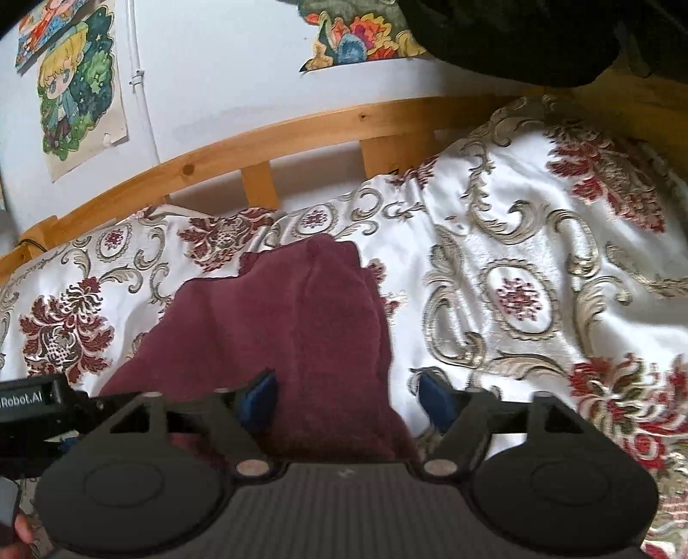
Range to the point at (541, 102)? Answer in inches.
12.0 in
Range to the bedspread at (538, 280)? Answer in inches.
9.2 in
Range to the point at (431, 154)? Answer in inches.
17.7 in
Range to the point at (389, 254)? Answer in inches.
11.5 in
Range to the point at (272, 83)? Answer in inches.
17.3 in
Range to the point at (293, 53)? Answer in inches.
16.4 in
